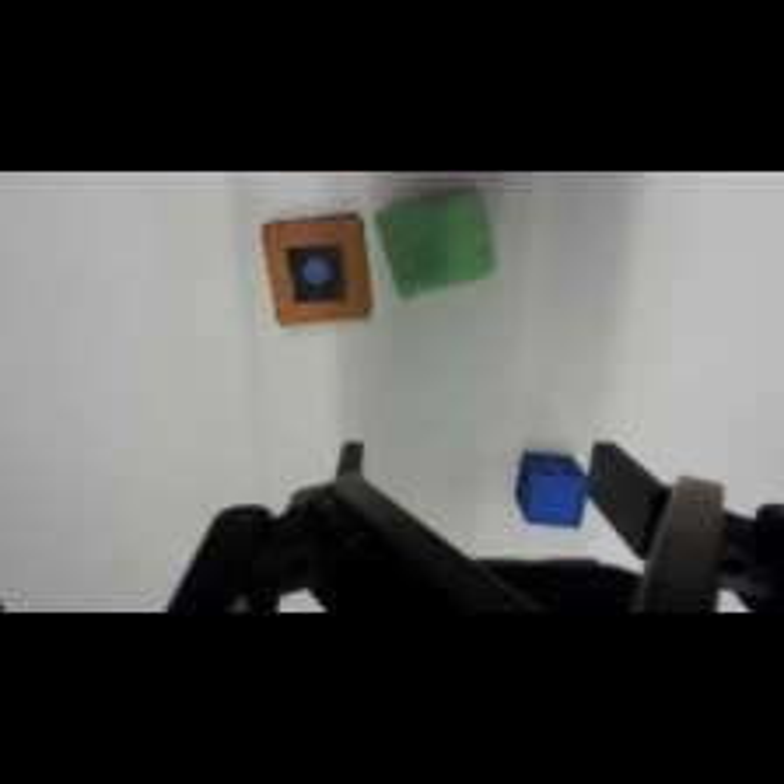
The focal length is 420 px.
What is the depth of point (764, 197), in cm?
39.9
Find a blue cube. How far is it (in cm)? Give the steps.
Pixel: (551, 488)
Opposite edges: (551, 453), (551, 526)
Size in pixels = 526 - 453 = 73 px
Actual size ≈ 7.7 cm
Distance from the camera = focal length × actual size / size in pixels = 420 × 7.7 / 73 = 44.3 cm
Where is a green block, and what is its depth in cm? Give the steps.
Pixel: (435, 239)
Opposite edges: (387, 254), (488, 226)
Size in pixels = √((488 - 387)² + (254 - 226)²) = 105 px
Actual size ≈ 9.6 cm
Distance from the camera = focal length × actual size / size in pixels = 420 × 9.6 / 105 = 38.4 cm
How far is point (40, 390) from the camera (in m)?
0.46
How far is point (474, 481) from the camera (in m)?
0.48
